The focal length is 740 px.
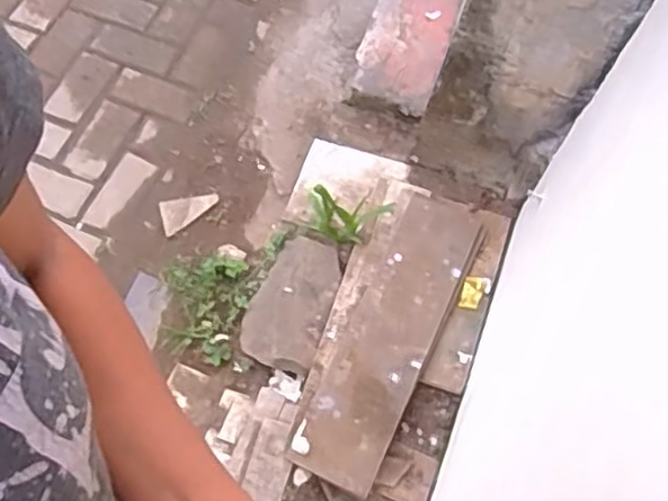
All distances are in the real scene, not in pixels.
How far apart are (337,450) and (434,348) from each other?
276 millimetres

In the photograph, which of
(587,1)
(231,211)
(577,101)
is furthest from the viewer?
(231,211)

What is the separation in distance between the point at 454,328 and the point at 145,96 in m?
0.92

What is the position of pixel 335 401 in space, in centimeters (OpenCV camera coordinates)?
(0.2, 27.4, 134.6)

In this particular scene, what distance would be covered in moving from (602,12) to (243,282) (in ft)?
2.82

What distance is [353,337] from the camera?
1.40m

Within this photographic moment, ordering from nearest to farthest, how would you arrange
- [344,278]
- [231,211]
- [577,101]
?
[577,101], [344,278], [231,211]

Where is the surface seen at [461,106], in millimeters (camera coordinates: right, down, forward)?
(251, -284, 1440)

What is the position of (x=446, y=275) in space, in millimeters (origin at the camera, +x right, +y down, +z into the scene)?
(227, 50, 1485)

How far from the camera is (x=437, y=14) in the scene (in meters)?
1.85

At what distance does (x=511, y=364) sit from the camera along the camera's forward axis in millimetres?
1380

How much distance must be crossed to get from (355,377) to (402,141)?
0.62 metres

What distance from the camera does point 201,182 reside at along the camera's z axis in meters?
1.68

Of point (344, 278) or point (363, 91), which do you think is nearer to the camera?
point (344, 278)

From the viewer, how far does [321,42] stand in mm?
1865

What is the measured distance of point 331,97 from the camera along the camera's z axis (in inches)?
69.04

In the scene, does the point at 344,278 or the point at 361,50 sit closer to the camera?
the point at 344,278

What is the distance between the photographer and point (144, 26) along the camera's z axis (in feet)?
6.11

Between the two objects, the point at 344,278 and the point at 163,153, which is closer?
the point at 344,278

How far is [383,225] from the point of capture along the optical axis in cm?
152.6

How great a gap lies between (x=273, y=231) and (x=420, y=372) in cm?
46.1

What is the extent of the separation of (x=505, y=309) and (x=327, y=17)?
0.95m

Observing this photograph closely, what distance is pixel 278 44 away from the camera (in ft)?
6.13
